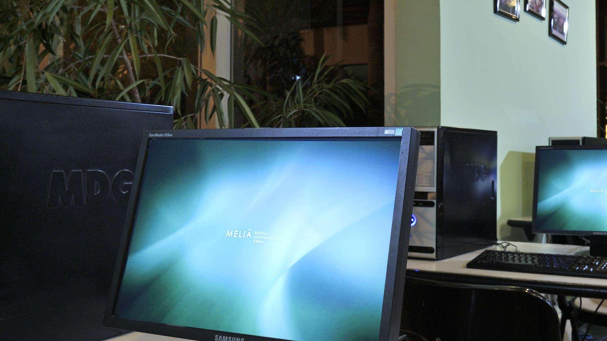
Operator: The black computer tower at x=455, y=193 and the samsung monitor at x=268, y=257: which one is nearer to the camera?
Robot: The samsung monitor.
Operator: What's the camera depth reading for the point at x=359, y=291?
Robot: About 114.2 cm.
Operator: What distance separates the point at x=339, y=324 from the camera?
Robot: About 114.1 cm.
